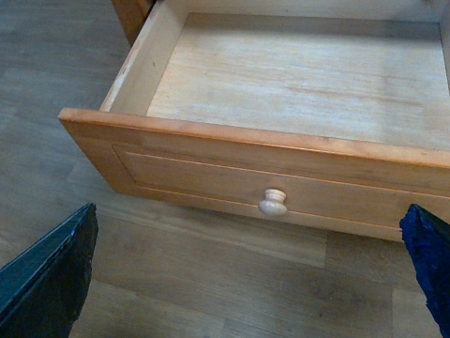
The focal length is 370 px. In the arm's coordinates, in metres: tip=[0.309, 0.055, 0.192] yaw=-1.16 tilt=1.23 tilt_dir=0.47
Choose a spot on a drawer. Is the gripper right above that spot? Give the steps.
Drawer: at (305, 78)
Going straight down, the gripper lands: below the image
Error right in the image ≈ 0.064 m
Error up in the image ≈ 0.275 m
Image right, in the arm's axes = (cos(yaw), sin(yaw)) = (cos(-1.16), sin(-1.16)) = (0.399, -0.917)
Image up, in the arm's axes = (-sin(yaw), cos(yaw)) = (0.917, 0.399)
Move = error right · image right + error up · image up = 0.064 · (0.399, -0.917) + 0.275 · (0.917, 0.399) = (0.278, 0.051) m
New position = tip + move = (0.309, 0.055) + (0.278, 0.051) = (0.587, 0.106) m
Distance to move = √(0.278² + 0.051²) = 0.283 m
Lined up (within 0.02 m)? 0.283 ≥ 0.02, so no
